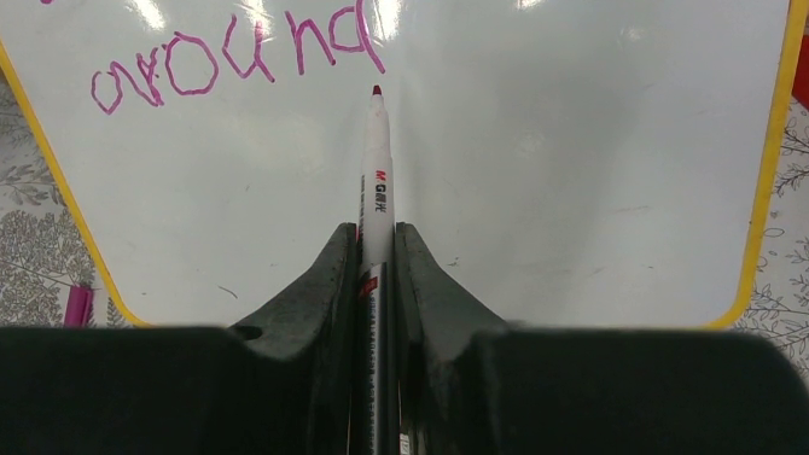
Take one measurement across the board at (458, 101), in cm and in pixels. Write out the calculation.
Actual size: about 35.3 cm
Edges: (19, 101), (786, 101)
Apparent size = 786 - 19 = 767 px
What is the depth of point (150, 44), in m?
0.24
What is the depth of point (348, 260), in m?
0.12
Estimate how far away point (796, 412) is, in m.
0.03
